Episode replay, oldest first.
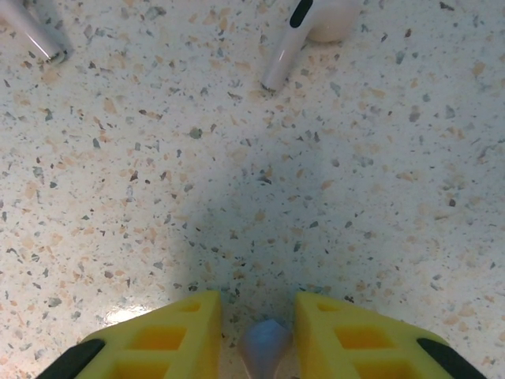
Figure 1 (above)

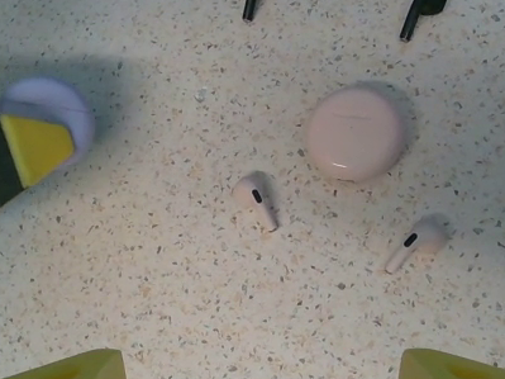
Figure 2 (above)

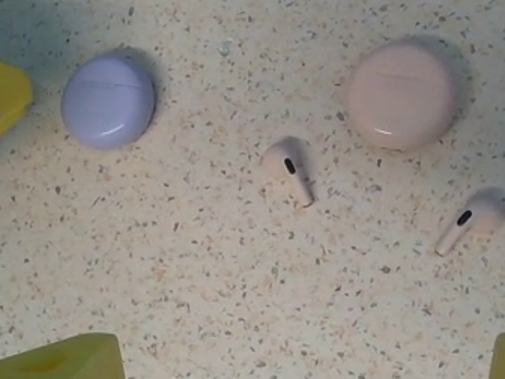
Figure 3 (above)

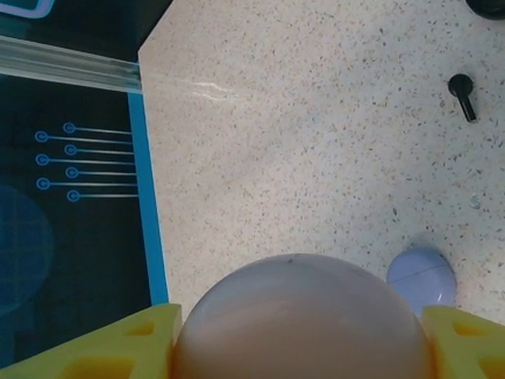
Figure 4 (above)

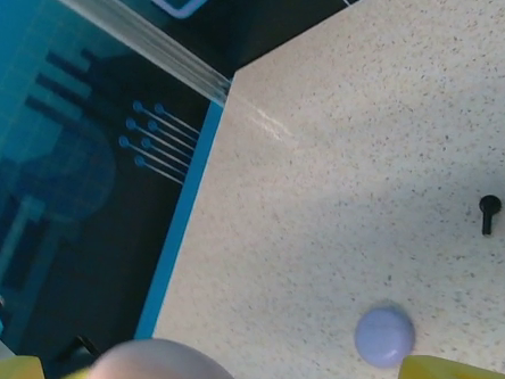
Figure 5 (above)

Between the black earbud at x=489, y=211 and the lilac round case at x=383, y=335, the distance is 5.0 in.
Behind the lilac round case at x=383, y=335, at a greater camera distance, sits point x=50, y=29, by 13.9 in.
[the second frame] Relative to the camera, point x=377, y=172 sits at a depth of 9.6 in.
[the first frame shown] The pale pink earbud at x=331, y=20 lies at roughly 3.1 in from the camera.
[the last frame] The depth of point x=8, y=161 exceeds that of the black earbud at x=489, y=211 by 11.3 in.
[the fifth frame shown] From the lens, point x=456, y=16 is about 19.5 in away.
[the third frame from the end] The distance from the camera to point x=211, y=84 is 11.9 in.
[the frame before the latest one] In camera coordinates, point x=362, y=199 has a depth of 14.1 in.
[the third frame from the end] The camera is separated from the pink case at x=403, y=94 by 9.8 in.
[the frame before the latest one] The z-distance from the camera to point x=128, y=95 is 31.8 in.
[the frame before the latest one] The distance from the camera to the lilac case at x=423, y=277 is 11.5 in.
